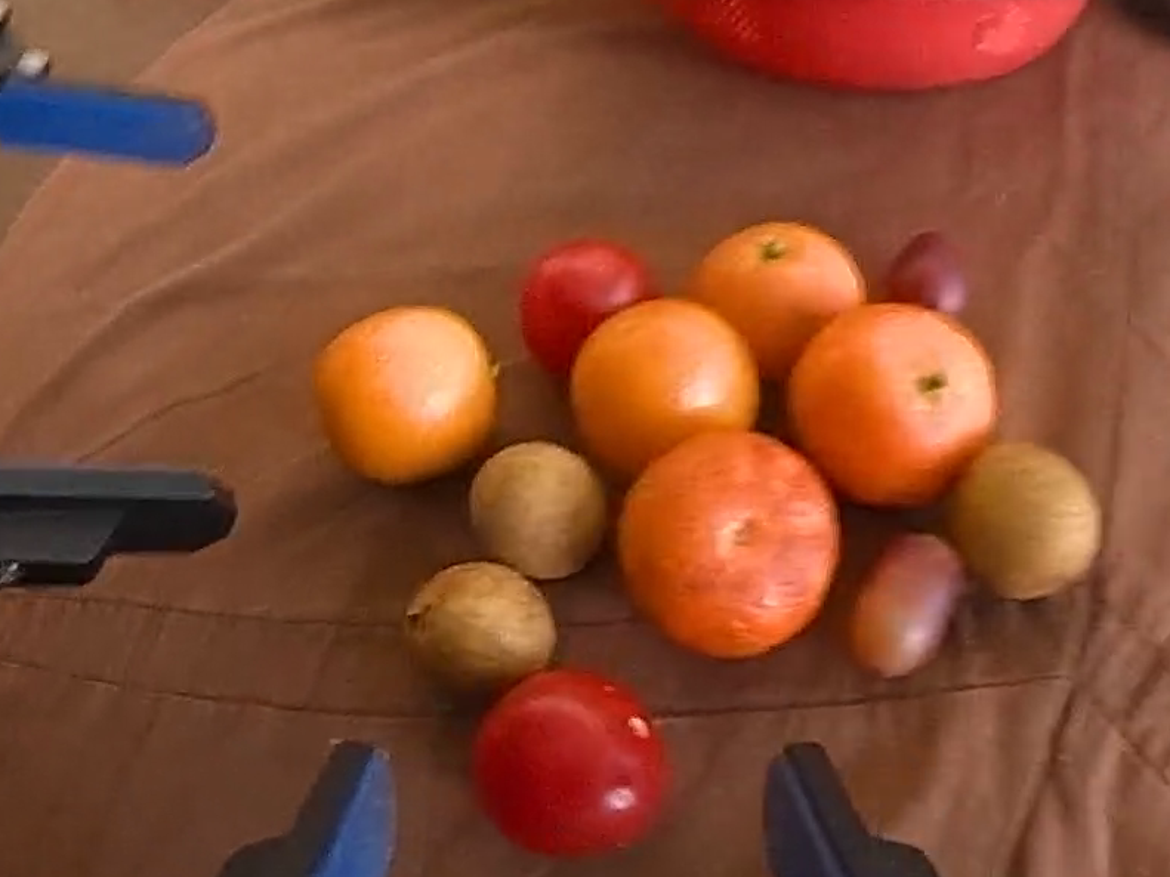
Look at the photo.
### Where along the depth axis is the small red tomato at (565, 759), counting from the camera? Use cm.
13.5 cm

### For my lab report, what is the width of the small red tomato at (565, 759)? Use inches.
1.2 in

